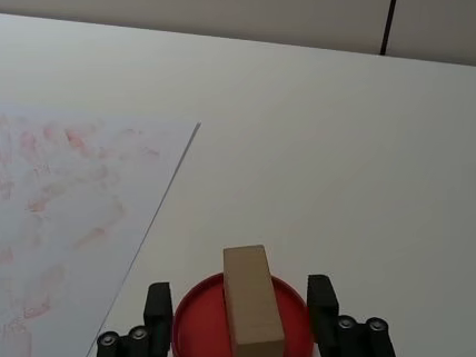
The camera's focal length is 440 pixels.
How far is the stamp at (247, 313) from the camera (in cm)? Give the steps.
Real size ≈ 1.9 cm
Edges: (227, 316), (278, 309)
Apparent size = √((278 − 227)² + (316 − 309)²) = 51 px
Depth = focal length × real size / apparent size = 440 × 1.9 / 51 = 16.4 cm
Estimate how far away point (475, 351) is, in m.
0.20
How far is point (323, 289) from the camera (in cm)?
16.5
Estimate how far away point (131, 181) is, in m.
0.29
